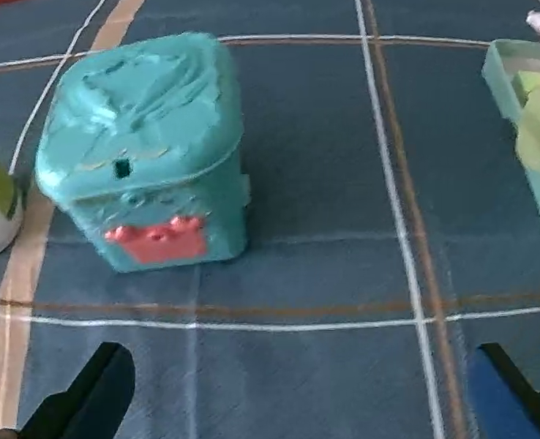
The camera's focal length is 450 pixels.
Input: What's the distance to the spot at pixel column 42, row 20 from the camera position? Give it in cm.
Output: Its depth is about 37.1 centimetres.
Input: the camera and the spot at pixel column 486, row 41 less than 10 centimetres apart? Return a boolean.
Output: false
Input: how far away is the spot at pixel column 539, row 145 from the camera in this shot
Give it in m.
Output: That's 0.202 metres.
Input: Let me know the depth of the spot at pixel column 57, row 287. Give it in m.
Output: Maybe 0.214 metres.
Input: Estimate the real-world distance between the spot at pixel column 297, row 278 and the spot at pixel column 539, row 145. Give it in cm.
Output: Best guess: 14.4 centimetres.
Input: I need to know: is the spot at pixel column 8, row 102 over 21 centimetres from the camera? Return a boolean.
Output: true
